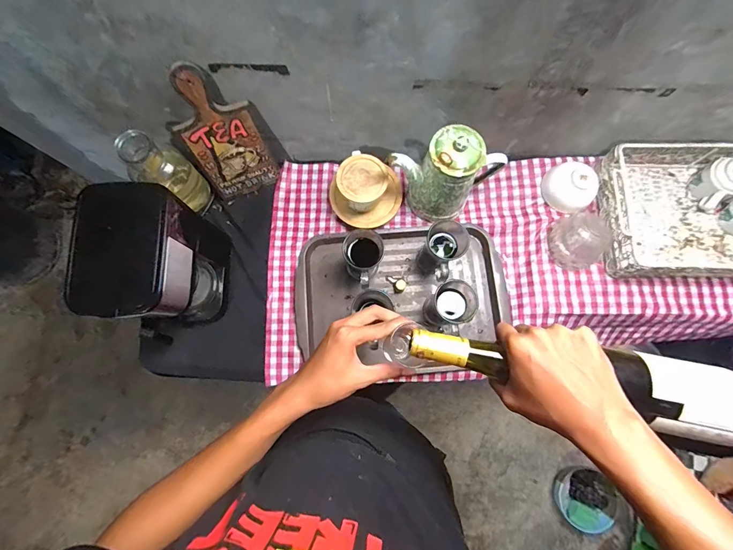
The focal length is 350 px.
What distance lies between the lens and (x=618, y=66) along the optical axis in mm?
546

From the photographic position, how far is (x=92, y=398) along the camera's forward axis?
136.8 centimetres

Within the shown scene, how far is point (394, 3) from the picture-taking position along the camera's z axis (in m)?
0.447

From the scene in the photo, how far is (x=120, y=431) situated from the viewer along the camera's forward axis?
1.385m

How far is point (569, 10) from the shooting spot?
0.452 meters

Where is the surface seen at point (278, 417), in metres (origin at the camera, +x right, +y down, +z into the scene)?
(-0.090, 0.147, 0.357)

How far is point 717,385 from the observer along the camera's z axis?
0.332 meters

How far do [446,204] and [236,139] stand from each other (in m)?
0.436

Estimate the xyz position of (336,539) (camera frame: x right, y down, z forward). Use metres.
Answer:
(-0.023, 0.202, 0.265)

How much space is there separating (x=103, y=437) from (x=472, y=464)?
4.813ft

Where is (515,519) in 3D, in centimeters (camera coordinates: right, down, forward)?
(57.4, 93.9, 133.2)

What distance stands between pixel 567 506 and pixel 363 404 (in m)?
1.171

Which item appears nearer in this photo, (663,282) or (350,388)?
(350,388)

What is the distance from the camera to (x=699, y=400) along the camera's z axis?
323 millimetres

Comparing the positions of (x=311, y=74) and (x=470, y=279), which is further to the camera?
(x=470, y=279)

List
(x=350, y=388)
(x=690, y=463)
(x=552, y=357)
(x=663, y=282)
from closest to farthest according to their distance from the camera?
(x=552, y=357), (x=350, y=388), (x=663, y=282), (x=690, y=463)

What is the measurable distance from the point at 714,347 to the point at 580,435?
1.010m

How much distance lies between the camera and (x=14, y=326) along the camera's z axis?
1.479 meters

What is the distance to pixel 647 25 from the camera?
472mm

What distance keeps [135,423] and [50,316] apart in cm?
61.3

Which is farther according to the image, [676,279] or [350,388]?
[676,279]

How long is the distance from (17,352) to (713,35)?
88.86 inches

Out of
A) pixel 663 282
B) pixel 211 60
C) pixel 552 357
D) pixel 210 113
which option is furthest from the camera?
pixel 663 282
